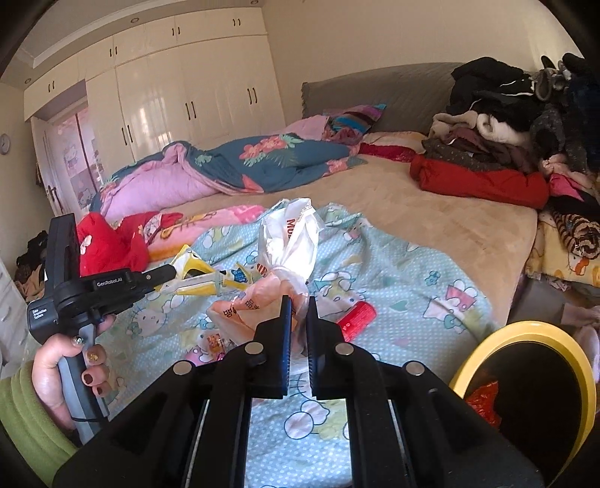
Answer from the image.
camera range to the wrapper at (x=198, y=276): 25 centimetres
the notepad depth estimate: notepad not visible
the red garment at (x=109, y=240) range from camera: 51 centimetres
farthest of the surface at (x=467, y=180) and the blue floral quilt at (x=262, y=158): the blue floral quilt at (x=262, y=158)
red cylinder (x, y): (x=356, y=319)
